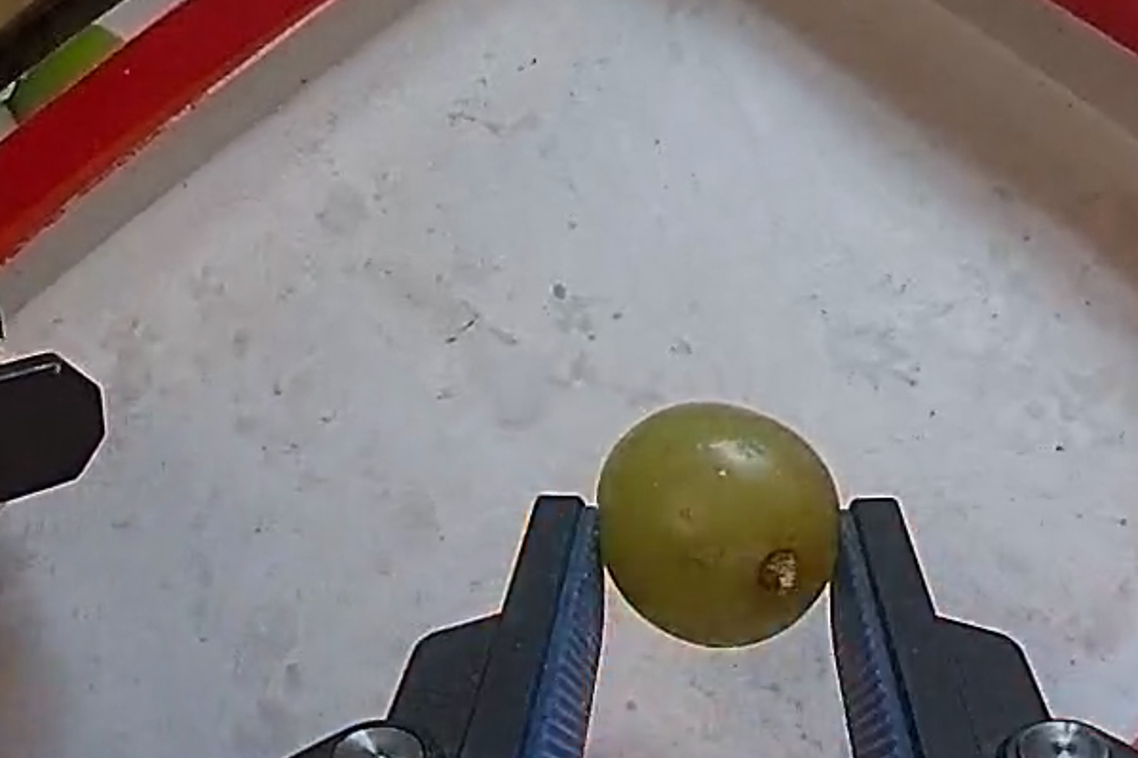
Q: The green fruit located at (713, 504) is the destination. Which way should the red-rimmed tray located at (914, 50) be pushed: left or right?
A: left
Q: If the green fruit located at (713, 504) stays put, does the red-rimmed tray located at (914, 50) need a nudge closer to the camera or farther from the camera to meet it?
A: closer
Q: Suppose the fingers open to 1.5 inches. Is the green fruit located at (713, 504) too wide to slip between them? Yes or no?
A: No
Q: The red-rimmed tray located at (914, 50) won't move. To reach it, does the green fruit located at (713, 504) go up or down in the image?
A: up
